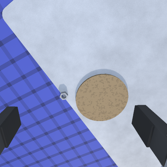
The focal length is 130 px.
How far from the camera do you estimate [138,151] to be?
29.1 cm

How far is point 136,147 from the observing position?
28.6cm

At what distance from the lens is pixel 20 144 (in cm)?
25.7

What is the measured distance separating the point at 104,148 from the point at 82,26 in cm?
25.0

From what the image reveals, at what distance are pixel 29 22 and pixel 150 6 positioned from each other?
0.574ft

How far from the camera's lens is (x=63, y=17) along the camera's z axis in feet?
0.59

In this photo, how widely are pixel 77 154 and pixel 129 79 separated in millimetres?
198

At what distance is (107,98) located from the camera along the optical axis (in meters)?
0.23

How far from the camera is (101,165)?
299 mm

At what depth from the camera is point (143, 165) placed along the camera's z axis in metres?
0.31

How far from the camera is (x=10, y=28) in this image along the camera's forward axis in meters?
0.18

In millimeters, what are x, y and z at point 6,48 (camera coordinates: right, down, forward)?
(-122, -55, 187)

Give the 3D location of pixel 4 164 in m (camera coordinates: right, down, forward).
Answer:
(-0.182, 0.188, 0.276)

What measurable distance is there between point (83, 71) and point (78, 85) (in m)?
0.03

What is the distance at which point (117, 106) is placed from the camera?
23.8 cm

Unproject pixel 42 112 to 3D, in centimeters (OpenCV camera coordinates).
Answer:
(-7.9, 5.6, 23.4)

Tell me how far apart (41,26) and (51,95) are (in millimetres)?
114
